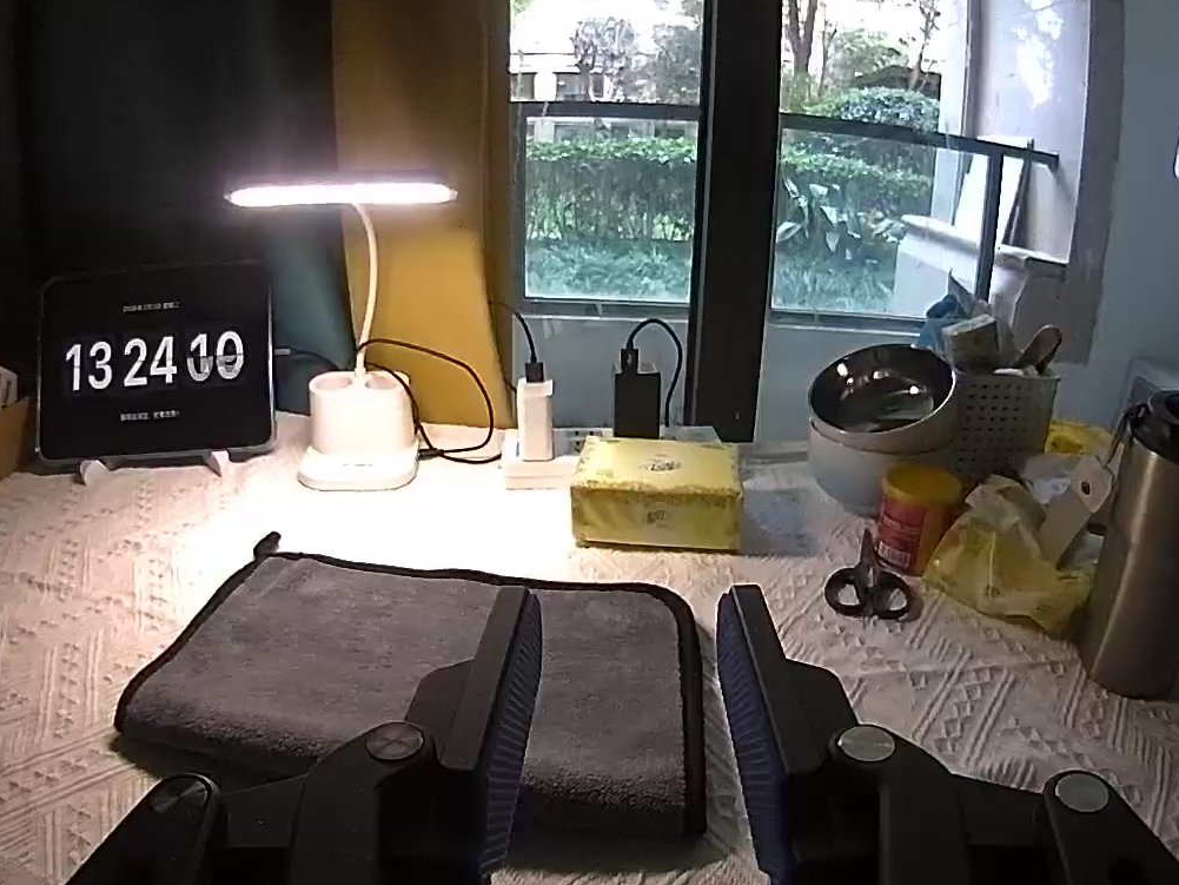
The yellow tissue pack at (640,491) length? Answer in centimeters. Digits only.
11.6
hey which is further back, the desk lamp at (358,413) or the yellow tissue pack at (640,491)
desk lamp
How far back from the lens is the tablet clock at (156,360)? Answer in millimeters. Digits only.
570
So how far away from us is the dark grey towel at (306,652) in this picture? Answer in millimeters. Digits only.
365
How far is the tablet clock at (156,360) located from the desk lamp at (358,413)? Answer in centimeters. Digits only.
21.3
